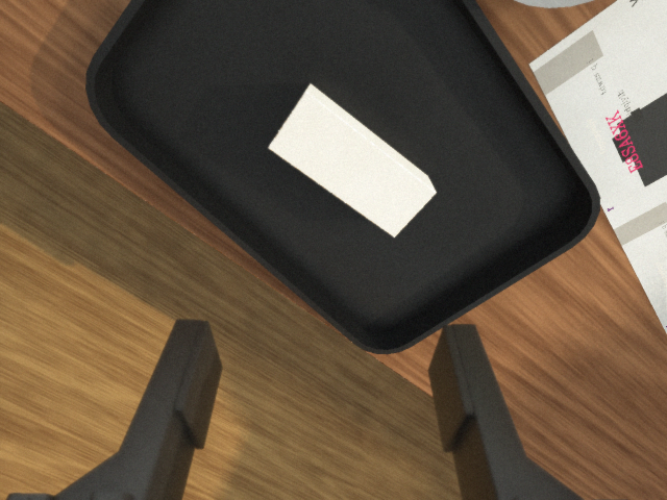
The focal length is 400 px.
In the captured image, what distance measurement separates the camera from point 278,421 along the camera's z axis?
1.473 feet

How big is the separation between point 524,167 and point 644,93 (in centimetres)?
6.0

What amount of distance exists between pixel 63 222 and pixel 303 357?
1.093 ft

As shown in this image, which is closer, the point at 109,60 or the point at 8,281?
the point at 109,60

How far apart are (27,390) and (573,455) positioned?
431mm

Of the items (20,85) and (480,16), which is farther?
(20,85)

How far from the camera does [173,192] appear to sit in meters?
0.218

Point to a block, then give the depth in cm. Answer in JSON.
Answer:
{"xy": [351, 163], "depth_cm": 17.9}

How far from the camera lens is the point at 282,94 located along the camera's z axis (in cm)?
18.9

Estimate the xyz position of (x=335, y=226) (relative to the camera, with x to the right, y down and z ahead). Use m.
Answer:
(0.001, -0.013, 0.222)

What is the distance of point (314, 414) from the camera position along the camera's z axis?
0.494 meters

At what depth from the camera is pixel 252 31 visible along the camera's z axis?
176 mm

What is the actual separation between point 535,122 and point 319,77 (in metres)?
0.105

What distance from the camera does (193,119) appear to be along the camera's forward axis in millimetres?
196

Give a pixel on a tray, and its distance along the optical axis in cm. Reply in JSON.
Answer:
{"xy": [398, 84], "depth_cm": 18.5}

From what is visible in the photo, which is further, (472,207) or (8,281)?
(8,281)

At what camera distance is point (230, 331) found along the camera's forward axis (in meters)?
0.493

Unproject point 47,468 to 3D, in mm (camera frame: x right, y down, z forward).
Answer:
(-202, 154, 281)

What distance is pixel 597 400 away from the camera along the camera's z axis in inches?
11.31
